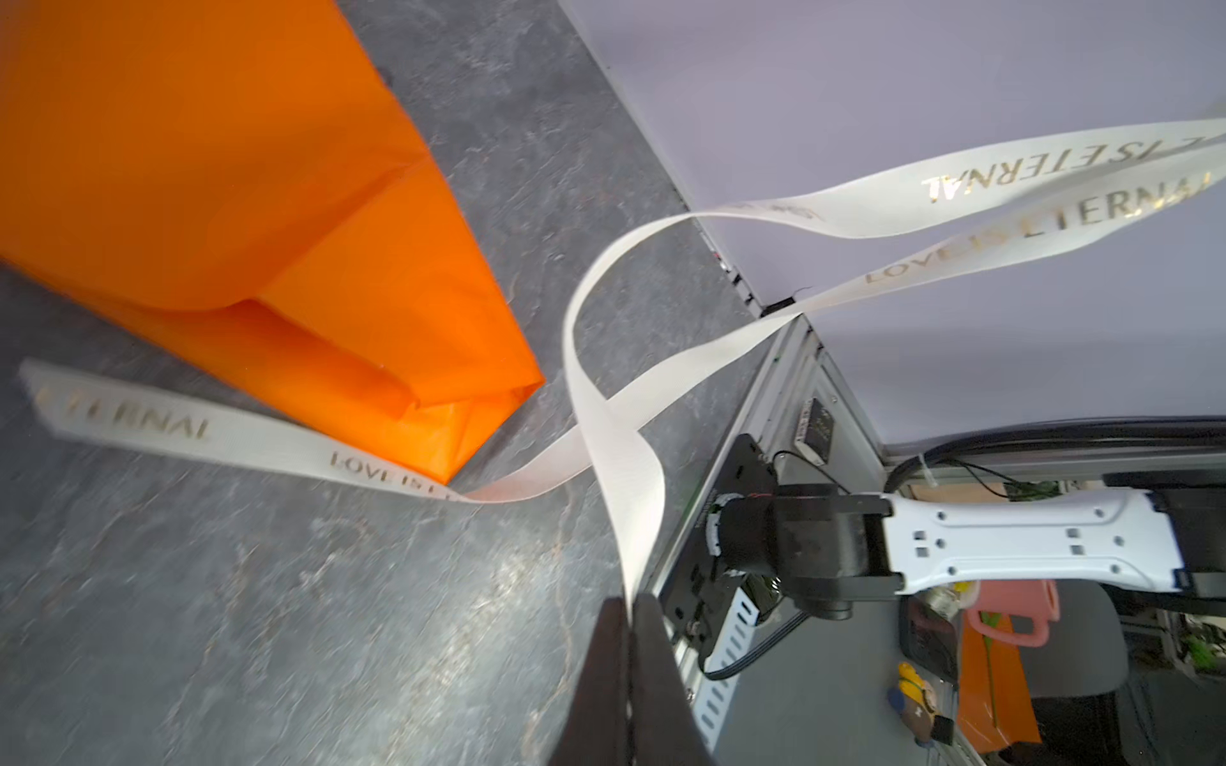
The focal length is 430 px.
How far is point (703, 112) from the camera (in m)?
0.496
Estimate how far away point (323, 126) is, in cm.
25.7
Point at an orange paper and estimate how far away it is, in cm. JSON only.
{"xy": [227, 200], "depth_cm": 22.0}
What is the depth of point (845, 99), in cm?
42.4
